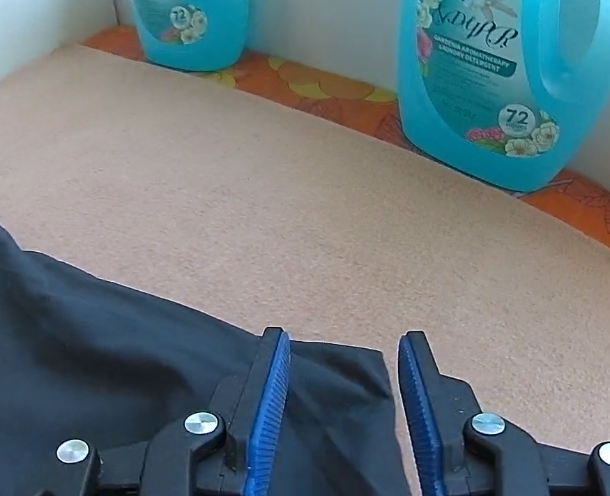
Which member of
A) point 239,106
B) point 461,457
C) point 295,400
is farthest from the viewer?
point 239,106

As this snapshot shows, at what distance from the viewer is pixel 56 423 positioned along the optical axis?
0.585 ft

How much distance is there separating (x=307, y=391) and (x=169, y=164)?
20.9 centimetres

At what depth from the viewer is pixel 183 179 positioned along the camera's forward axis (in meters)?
0.303

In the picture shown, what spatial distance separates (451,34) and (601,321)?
0.208m

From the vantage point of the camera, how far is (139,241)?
0.265m

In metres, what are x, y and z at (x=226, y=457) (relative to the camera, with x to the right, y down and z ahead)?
(-0.015, 0.037, 0.070)

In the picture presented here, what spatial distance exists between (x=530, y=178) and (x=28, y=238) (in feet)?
1.217

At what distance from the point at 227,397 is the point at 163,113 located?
1.099 ft

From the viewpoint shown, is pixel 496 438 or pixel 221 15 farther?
pixel 221 15

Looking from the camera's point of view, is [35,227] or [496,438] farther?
[35,227]

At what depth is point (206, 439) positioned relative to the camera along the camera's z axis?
0.072 m

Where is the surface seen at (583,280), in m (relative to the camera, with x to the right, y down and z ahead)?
(0.182, 0.022, 0.242)

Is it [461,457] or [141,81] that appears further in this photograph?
[141,81]

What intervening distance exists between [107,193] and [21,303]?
0.111m

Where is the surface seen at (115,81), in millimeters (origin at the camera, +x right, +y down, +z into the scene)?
(-210, -179, 416)

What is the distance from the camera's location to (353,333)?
224mm

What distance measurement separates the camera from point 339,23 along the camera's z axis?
0.368 meters

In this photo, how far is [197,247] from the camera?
10.31 inches

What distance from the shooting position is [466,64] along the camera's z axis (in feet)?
0.822

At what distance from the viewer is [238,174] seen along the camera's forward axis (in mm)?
305

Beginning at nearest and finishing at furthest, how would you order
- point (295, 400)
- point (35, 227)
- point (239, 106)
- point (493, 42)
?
point (295, 400), point (493, 42), point (35, 227), point (239, 106)

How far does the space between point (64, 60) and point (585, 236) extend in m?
0.615
